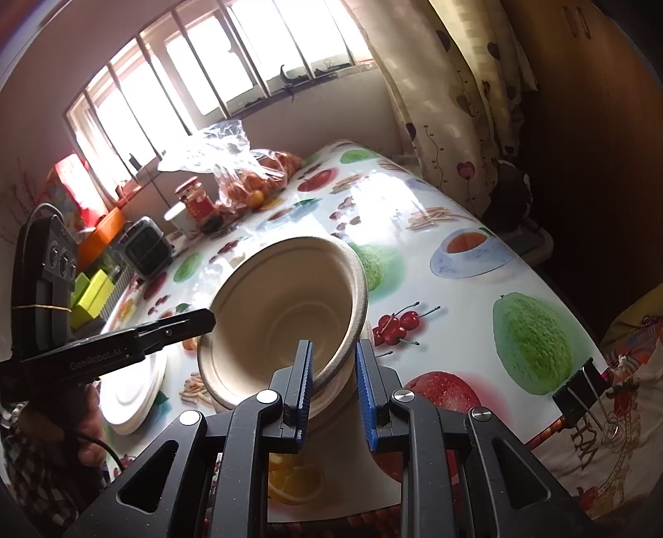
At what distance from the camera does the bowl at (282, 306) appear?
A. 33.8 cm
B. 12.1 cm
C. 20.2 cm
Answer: C
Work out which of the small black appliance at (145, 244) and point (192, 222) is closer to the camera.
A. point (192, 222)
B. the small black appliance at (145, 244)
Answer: B
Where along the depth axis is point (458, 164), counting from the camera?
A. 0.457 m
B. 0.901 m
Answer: A
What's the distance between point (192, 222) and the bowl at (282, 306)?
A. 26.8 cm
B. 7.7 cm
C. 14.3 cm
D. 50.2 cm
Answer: D
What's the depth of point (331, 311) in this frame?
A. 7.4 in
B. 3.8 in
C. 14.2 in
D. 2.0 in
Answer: A
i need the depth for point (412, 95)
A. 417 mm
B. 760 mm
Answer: A
